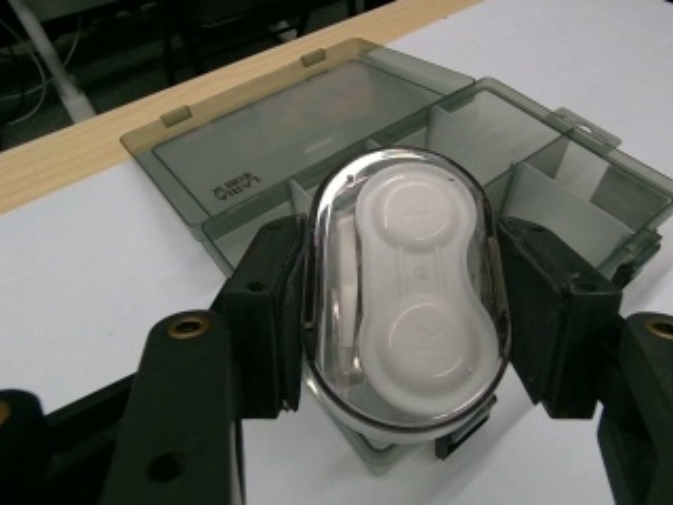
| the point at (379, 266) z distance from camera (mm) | 83 |
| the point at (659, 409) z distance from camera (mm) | 55 |
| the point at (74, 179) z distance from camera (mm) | 329 |
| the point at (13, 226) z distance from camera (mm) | 279 |
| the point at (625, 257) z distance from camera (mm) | 196 |
